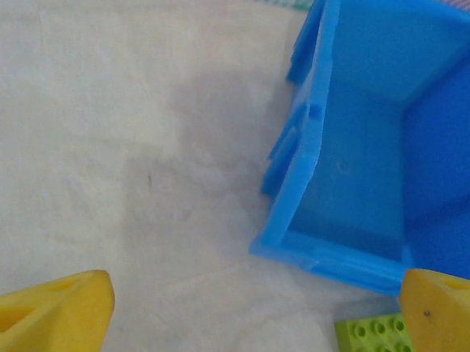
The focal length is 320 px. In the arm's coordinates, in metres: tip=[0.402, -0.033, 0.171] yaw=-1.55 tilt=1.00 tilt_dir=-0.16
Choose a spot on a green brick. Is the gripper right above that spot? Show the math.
Green brick: pixel (376, 338)
Going straight down, the gripper lands at: (198, 324)
Offset right in the picture ≈ 0.122 m
Offset up in the picture ≈ -0.010 m
Picture right, in the arm's axes = (cos(yaw), sin(yaw)) = (cos(-1.55), sin(-1.55)) = (0.021, -1.000)
Picture up, in the arm's axes = (-sin(yaw), cos(yaw)) = (1.000, 0.021)
Move = offset right × picture right + offset up × picture up = 0.122 × (0.021, -1.000) + (-0.010) × (1.000, 0.021) = (-0.007, -0.122) m
New position = tip + move = (0.402, -0.033) + (-0.007, -0.122) = (0.395, -0.155) m
Length of the move = √((-0.007)² + (-0.122)²) = 0.122 m
Lined up (within 0.02 m)? 0.122 ≥ 0.02, so no
